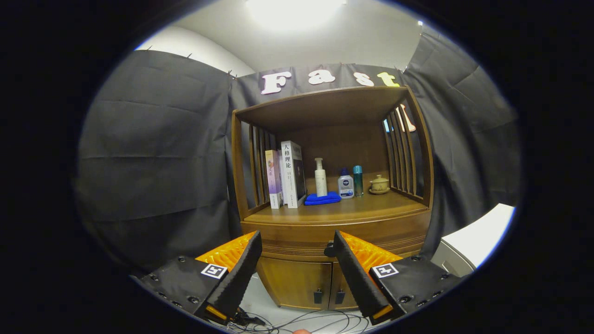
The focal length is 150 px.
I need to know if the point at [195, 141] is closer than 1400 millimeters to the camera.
Yep
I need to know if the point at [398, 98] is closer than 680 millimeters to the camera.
Yep
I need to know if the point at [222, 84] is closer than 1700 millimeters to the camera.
Yep
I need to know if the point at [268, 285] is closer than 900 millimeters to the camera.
Yep
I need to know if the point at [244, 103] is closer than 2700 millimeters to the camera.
Yep
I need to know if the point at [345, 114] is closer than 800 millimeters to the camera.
Yep
